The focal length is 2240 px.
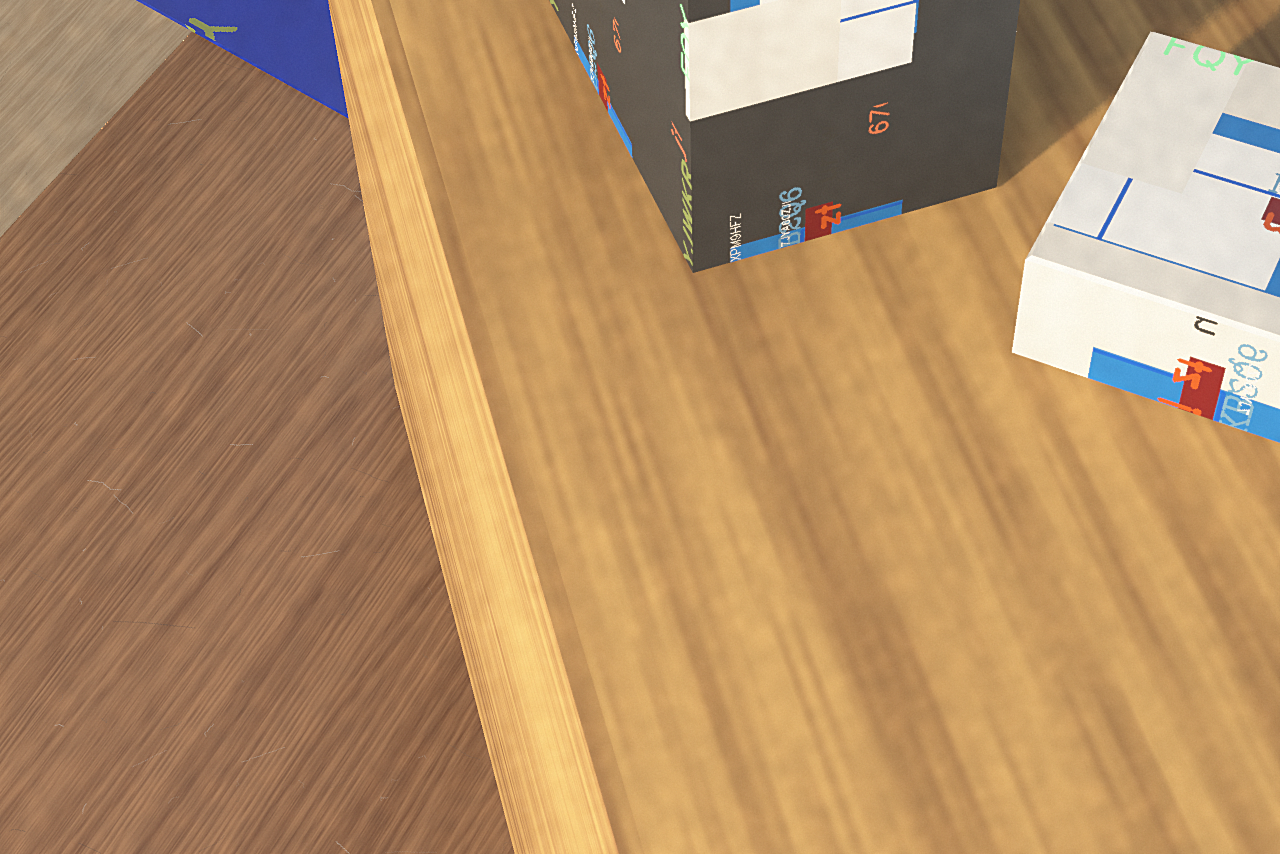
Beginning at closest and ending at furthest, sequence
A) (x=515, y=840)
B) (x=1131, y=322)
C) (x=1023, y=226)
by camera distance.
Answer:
(x=1131, y=322) < (x=1023, y=226) < (x=515, y=840)

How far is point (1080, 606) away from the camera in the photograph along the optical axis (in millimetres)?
392

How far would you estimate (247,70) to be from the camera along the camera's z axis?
964mm

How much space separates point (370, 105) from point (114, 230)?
13.20 inches

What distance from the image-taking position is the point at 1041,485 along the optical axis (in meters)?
0.410

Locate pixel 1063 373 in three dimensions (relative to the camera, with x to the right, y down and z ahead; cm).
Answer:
(8.1, -1.0, 42.7)

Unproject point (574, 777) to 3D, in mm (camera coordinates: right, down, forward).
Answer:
(-12, 65, 417)

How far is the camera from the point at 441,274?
0.474 meters

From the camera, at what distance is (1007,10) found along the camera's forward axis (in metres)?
0.423

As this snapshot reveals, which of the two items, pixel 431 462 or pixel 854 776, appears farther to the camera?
pixel 431 462

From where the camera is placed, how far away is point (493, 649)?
0.585 meters

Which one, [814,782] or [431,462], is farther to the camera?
[431,462]

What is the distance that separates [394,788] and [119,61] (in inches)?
35.41

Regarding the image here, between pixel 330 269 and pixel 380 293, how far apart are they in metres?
0.099

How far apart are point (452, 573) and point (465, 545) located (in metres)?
0.110

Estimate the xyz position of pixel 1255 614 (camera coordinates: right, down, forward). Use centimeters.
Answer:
(10.7, 3.3, 39.0)

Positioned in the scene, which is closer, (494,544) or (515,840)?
(494,544)

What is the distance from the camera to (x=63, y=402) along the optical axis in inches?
33.23

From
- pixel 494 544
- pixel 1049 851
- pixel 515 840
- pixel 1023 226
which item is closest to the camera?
pixel 1049 851

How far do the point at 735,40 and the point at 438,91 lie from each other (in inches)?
3.97

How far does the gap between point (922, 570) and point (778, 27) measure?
101 mm

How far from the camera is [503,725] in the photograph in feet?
2.023

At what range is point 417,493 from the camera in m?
0.810
